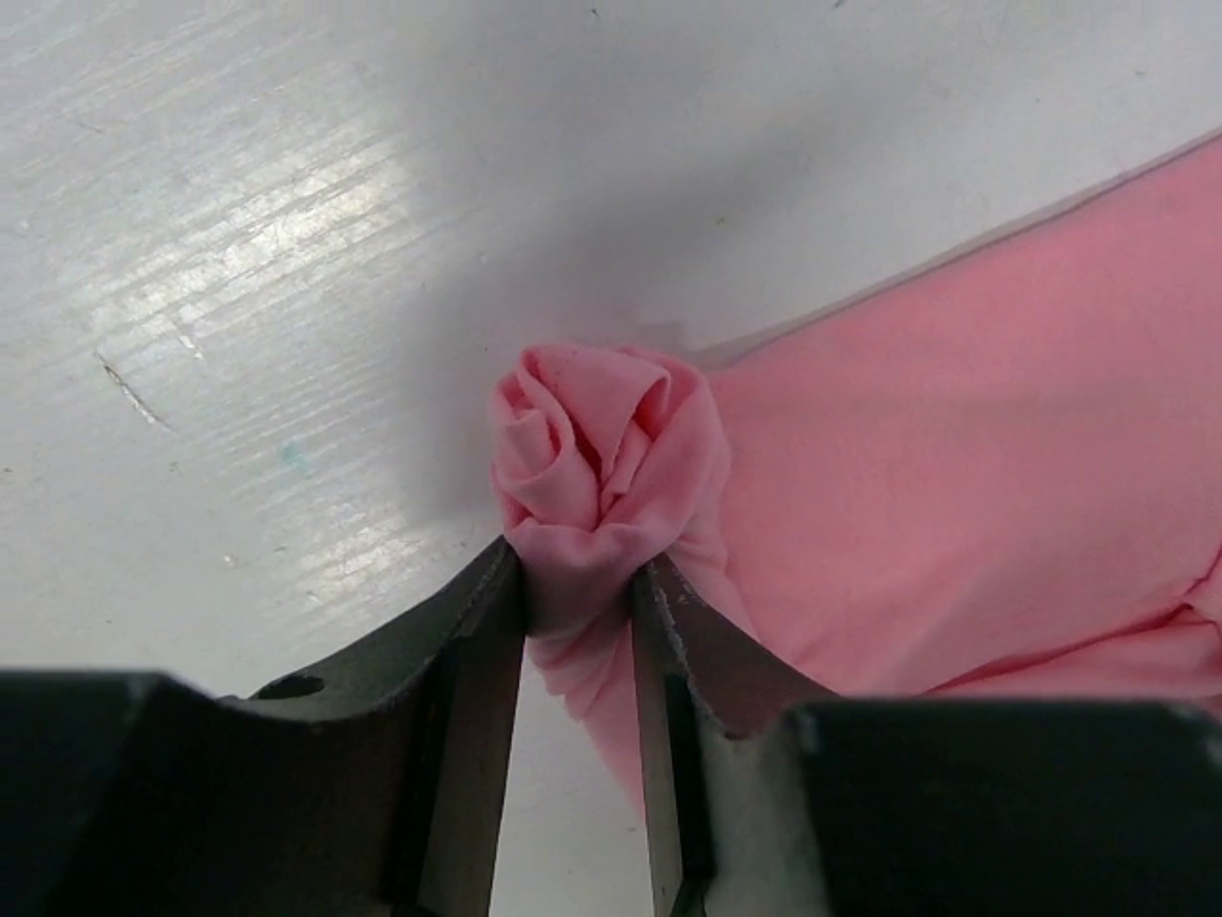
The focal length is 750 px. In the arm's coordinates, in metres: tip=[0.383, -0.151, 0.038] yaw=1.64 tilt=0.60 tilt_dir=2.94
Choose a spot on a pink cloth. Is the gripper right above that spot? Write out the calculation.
Pink cloth: at (969, 497)
Spot straight below the gripper: (578, 552)
Gap right in the picture ≈ 0.100 m
Gap up in the picture ≈ -0.001 m
Picture right, in the arm's axes = (cos(yaw), sin(yaw)) = (cos(1.64), sin(1.64)) = (-0.069, 0.998)
Picture up, in the arm's axes = (-sin(yaw), cos(yaw)) = (-0.998, -0.069)
Move = gap right × picture right + gap up × picture up = 0.100 × (-0.069, 0.998) + (-0.001) × (-0.998, -0.069) = (-0.006, 0.100) m
Target = tip + move = (0.383, -0.151) + (-0.006, 0.100) = (0.377, -0.051) m
Distance to move = √((-0.006)² + 0.100²) = 0.100 m
Lined up (within 0.02 m)? 0.100 ≥ 0.02, so no
